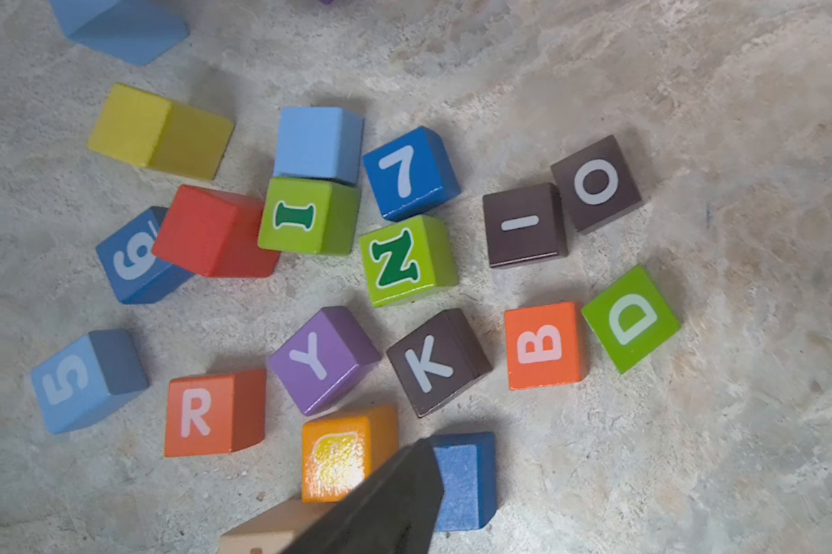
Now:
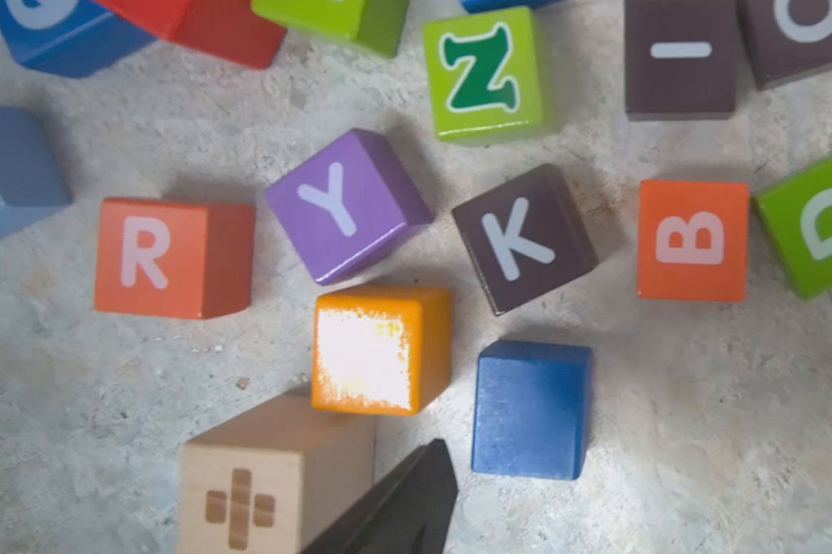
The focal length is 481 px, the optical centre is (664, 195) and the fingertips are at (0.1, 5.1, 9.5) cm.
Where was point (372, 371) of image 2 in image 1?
[340, 470]
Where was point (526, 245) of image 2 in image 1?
[434, 367]
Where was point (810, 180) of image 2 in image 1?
[612, 291]
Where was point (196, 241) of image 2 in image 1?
[227, 399]
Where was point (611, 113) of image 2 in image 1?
[489, 266]
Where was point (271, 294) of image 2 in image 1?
[277, 428]
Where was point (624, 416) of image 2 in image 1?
[521, 479]
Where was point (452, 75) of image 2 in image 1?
[378, 265]
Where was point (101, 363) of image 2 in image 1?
[167, 497]
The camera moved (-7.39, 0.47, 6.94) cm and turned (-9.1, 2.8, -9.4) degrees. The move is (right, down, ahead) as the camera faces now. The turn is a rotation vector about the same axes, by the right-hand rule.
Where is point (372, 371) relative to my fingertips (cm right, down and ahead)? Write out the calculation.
Same point in image 1: (340, 470)
Lens distortion: small
Corrected for the turn = (340, 470) rotated by (9.1, -2.8, 9.4) degrees = (294, 329)
Parallax in x = 294 - 372 = -78 px
Pixels from centre = 294 - 664 = -370 px
Depth = (focal length * move right - pixels from centre * move ahead) / parallax = (481 * (-7.39) - (-370) * 6.94) / (-78) = (-3554.59 - (-2567.8)) / (-78) = -986.79 / (-78) = 12.7 cm
Right of the camera ~ -7.8 cm
Down from the camera ~ 4.3 cm
From the fingertips = (right, down, depth) - fingertips = (-7.8, 4.3, 12.7) - (0.1, 5.1, 9.5) = (-7.9, -0.8, 3.2) cm
Would the fingertips close on that exact spot? no
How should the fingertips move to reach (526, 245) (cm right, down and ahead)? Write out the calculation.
Same point in image 1: (434, 367)
Lens distortion: small
Corrected for the turn = (434, 367) rotated by (9.1, -2.8, 9.4) degrees = (395, 248)
Parallax in x = 395 - 526 = -131 px
Pixels from centre = 395 - 664 = -269 px
Depth = (focal length * move right - pixels from centre * move ahead) / parallax = (481 * (-7.39) - (-269) * 6.94) / (-131) = (-3554.59 - (-1866.86)) / (-131) = -1687.73 / (-131) = 12.9 cm
Right of the camera = (x - centre x) * depth / focal length = (526 - 664) * 12.9 / 481 = -3.7 cm
Down from the camera = (y - centre y) * depth / focal length = (245 - 195) * 12.9 / 481 = 1.3 cm
From the fingertips = (right, down, depth) - fingertips = (-3.7, 1.3, 12.9) - (0.1, 5.1, 9.5) = (-3.8, -3.8, 3.4) cm
Would the fingertips close on that exact spot? no
